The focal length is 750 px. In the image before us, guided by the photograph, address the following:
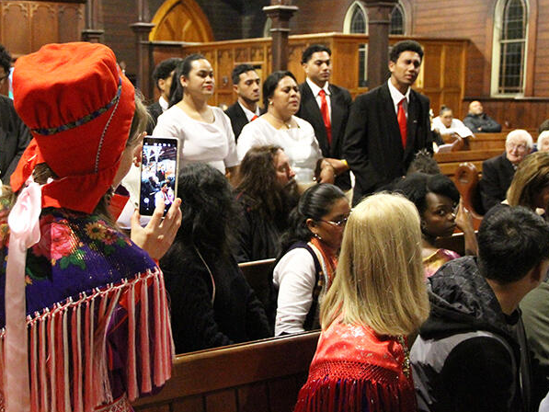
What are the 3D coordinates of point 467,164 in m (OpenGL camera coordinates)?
(1.44, 0.31, -5.66)

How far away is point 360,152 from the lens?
4.58 metres

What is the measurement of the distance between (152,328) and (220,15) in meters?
16.1

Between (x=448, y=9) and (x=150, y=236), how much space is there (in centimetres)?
1308

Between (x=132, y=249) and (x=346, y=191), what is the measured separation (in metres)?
4.22

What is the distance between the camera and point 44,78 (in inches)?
47.2

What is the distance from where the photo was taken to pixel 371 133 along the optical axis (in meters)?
4.57

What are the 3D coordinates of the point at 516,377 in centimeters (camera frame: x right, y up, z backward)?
(59, -42, -185)

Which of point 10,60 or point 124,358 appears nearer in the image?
point 124,358

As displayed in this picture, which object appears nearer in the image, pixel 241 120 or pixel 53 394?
pixel 53 394

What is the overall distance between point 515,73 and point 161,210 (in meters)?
12.7

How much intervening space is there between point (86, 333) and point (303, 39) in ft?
35.1

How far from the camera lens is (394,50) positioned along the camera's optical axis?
462 cm

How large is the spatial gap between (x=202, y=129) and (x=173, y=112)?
18cm

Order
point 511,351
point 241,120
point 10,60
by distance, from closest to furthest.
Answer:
point 511,351 → point 10,60 → point 241,120

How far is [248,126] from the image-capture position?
14.5 feet

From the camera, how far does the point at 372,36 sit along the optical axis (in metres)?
6.29

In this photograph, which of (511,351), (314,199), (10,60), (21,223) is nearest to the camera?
(21,223)

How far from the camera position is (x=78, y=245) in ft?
4.04

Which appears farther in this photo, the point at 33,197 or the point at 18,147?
the point at 18,147

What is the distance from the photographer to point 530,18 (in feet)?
41.3

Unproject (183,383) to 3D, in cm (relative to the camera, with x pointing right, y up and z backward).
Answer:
(-24, -47, -198)

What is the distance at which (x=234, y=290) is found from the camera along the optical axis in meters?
2.38
